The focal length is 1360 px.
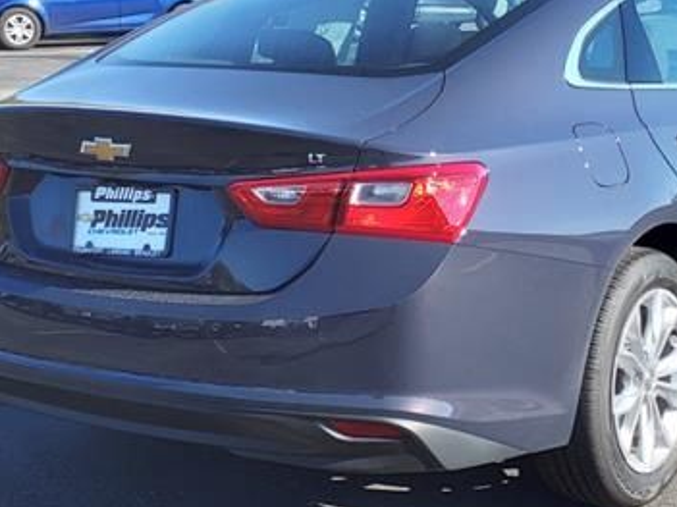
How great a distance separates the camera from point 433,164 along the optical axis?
10.5ft

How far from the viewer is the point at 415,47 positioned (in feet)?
12.4

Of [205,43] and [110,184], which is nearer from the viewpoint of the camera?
[110,184]

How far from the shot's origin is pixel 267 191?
127 inches

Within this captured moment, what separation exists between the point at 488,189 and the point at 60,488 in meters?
1.77

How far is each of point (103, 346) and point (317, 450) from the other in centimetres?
61

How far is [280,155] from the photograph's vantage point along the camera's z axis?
3233mm

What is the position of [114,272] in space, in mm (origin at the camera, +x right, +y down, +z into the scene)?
(-554, 47, 3439)

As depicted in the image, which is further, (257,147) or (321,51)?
(321,51)

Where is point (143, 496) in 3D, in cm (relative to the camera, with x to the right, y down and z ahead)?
(-58, 72, 416)

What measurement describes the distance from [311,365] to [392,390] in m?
0.20

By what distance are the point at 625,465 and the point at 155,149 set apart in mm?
1534

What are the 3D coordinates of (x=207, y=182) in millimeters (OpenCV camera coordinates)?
(-314, -172, 3297)

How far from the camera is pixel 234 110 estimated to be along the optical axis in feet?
11.2

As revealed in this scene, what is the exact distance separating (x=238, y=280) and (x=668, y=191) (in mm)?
1273

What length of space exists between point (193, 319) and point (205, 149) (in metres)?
0.41

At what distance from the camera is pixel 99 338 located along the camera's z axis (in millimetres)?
3438

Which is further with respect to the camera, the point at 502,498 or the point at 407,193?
the point at 502,498

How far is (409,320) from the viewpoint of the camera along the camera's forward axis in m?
3.16

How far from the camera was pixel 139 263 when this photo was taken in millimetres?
3404

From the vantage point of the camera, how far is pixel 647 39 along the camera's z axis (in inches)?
159
